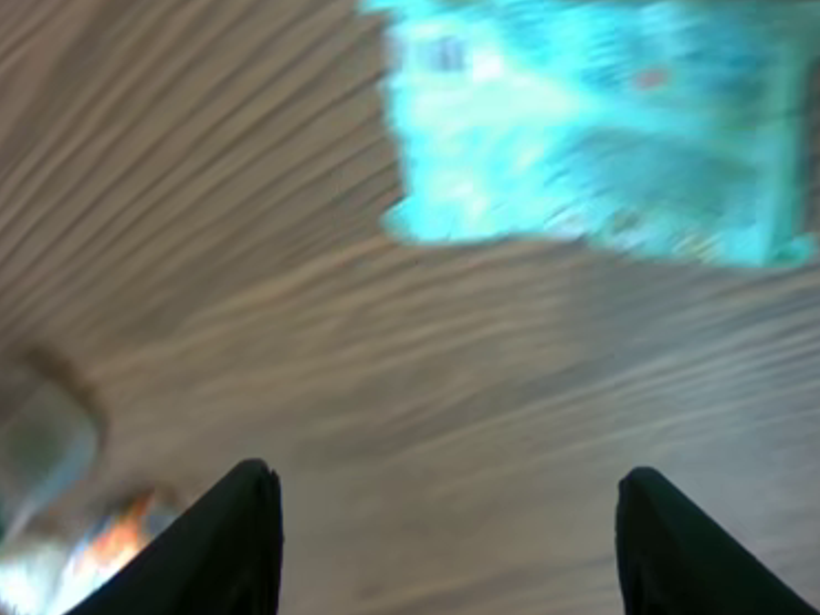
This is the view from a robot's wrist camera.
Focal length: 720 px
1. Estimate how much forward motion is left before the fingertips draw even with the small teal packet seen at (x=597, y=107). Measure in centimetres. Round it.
around 11 centimetres
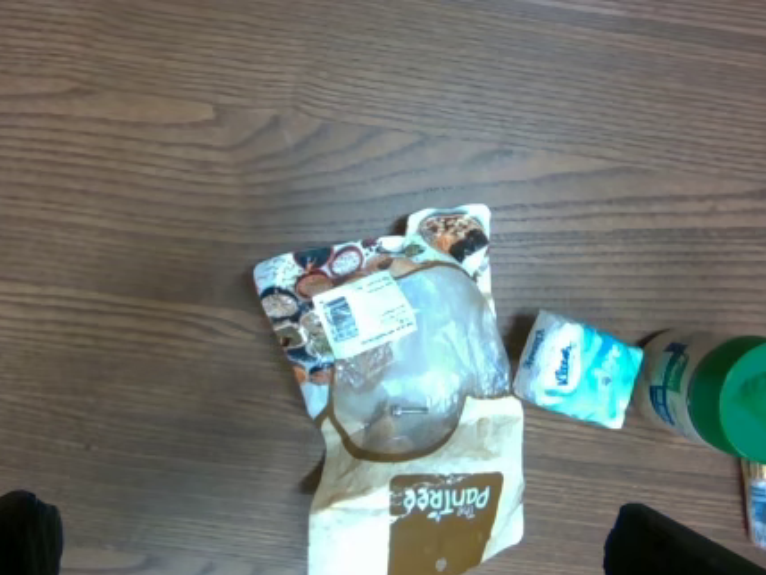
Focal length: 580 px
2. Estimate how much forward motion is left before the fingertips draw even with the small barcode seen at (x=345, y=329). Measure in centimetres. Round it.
around 21 centimetres
